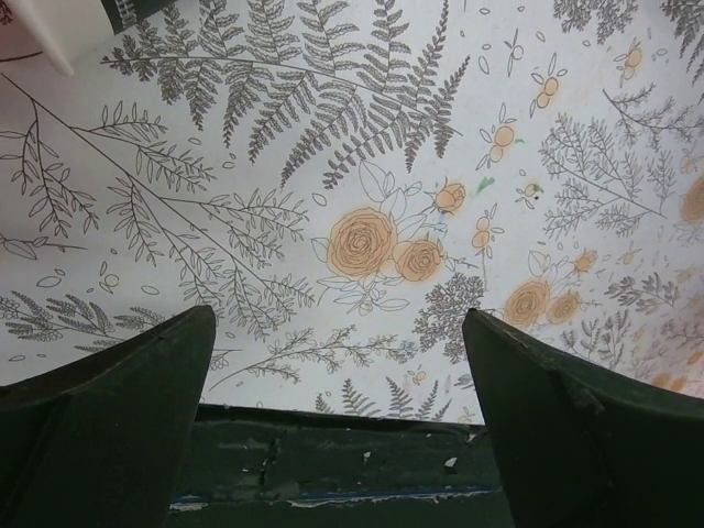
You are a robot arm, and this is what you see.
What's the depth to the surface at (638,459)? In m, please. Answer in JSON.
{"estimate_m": 0.063}
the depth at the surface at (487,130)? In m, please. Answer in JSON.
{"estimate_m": 0.230}
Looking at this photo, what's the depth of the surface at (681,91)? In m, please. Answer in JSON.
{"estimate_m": 0.273}
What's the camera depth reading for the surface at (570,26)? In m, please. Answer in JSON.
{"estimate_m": 0.222}
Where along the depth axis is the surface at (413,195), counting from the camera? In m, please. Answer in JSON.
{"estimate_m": 0.230}
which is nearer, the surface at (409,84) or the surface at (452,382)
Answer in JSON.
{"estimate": "surface at (409,84)"}
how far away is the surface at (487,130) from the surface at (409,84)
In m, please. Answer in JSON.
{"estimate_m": 0.055}
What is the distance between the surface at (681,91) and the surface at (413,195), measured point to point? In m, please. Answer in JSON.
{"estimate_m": 0.198}
